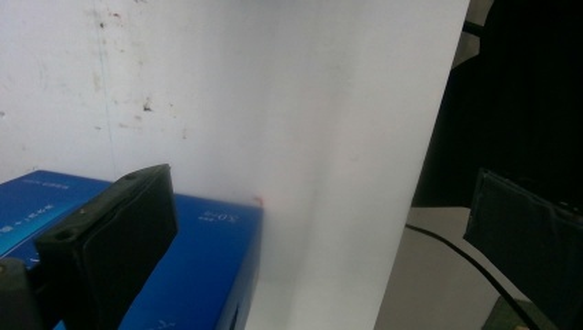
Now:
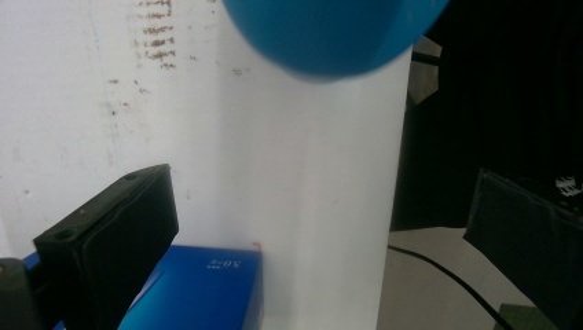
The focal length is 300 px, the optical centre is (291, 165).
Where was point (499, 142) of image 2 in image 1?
[552, 114]
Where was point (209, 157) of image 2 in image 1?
[212, 91]
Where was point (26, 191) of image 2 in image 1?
[1, 113]
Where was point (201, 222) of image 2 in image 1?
[197, 168]
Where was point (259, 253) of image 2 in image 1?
[260, 210]
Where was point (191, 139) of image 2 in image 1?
[192, 67]
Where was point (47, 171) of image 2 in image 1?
[24, 90]
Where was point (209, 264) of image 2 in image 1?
[202, 216]
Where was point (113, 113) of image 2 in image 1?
[101, 25]
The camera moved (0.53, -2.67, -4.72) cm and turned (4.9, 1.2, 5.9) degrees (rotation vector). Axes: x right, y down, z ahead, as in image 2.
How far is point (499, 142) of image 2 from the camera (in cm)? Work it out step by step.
In image 1: (552, 114)
Lens distortion: small
With the camera's turn undone = (552, 114) rotated by (-4.9, -1.2, -5.9) degrees = (533, 115)
Disparity in x = 533 − 499 = 34 px
Pixels from centre = 533 − 291 = 242 px
Depth = (focal length × move right − pixels from centre × move ahead) ÷ disparity = (300 × 0.53 − 242 × (-4.72)) ÷ 34 = (159 − (-1142.24)) ÷ 34 = 1301.24 ÷ 34 = 38.3 cm
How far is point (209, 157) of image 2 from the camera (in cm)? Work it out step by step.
In image 1: (212, 91)
Lens distortion: small
With the camera's turn undone = (212, 91) rotated by (-4.9, -1.2, -5.9) degrees = (201, 126)
Disparity in y = 126 − 157 = -31 px
Pixels from centre = 126 − 165 = -39 px
Depth = (focal length × move down − pixels from centre × move ahead) ÷ disparity = (300 × (-2.67) − (-39) × (-4.72)) ÷ (-31) = (-801 − 184.08) ÷ (-31) = -985.08 ÷ (-31) = 31.8 cm
